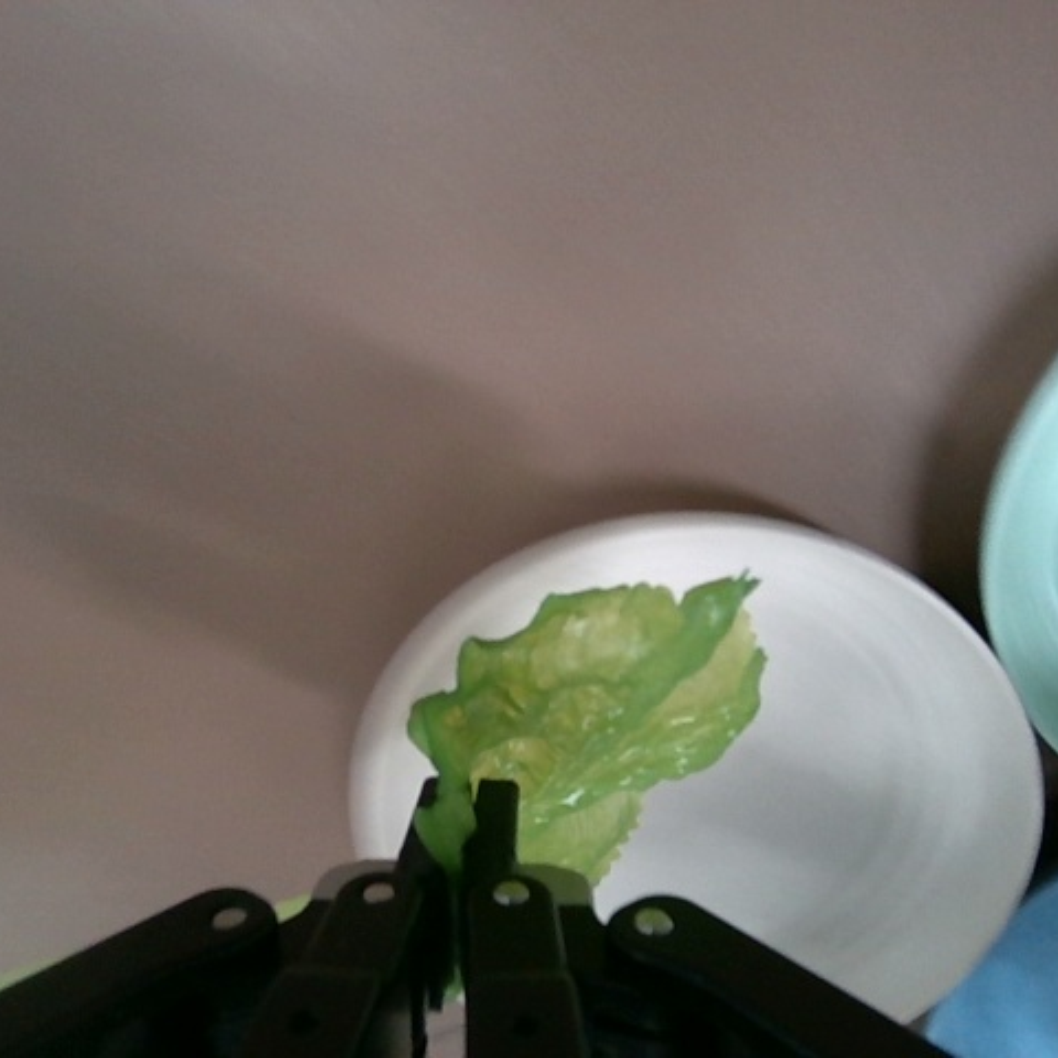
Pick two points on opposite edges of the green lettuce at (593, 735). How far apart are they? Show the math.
Actual size ≈ 6.7 cm
Opposite edges: (424, 752), (749, 721)
Size in pixels = √((749 − 424)² + (752 − 721)²) = 326 px
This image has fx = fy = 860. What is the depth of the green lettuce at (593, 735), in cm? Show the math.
Distance = focal length × actual size ÷ size in pixels = 860 × 6.7 ÷ 326 = 17.7 cm
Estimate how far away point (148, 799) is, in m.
0.346
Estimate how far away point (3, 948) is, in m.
0.381
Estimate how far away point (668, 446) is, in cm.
27.9
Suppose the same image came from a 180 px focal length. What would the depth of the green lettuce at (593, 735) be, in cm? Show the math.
Distance = focal length × actual size ÷ size in pixels = 180 × 6.7 ÷ 326 = 3.7 cm
